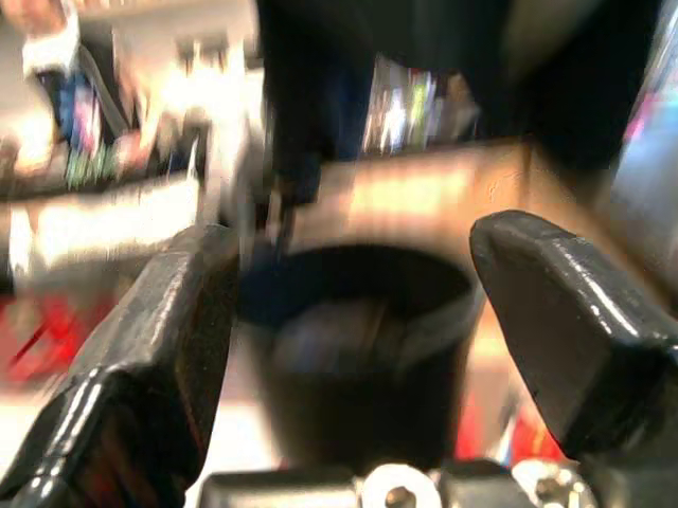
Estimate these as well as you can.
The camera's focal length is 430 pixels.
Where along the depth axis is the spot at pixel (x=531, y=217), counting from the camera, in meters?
0.087m
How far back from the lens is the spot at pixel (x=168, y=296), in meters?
0.063m
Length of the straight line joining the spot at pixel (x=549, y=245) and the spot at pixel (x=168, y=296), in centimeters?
6.2cm
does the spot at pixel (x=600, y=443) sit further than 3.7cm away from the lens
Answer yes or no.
yes
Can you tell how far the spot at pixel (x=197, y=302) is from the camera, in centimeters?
6.6cm
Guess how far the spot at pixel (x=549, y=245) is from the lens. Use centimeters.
7.2cm
